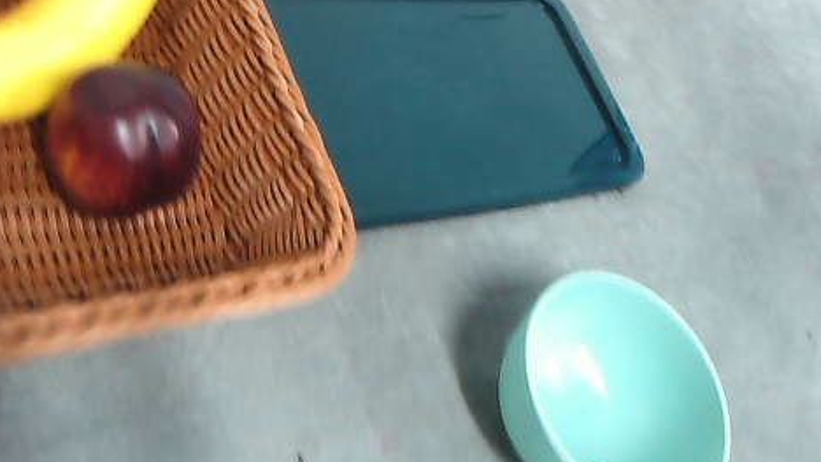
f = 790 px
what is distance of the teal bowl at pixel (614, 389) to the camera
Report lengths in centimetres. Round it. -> 45 centimetres
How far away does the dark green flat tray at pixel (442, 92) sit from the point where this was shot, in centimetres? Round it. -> 49 centimetres
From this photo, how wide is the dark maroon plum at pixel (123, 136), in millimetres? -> 66 millimetres
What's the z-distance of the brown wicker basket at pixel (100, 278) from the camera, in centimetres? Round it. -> 34 centimetres
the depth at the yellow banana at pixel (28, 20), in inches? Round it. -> 13 inches
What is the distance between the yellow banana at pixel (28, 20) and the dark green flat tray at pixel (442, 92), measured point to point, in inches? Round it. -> 10 inches
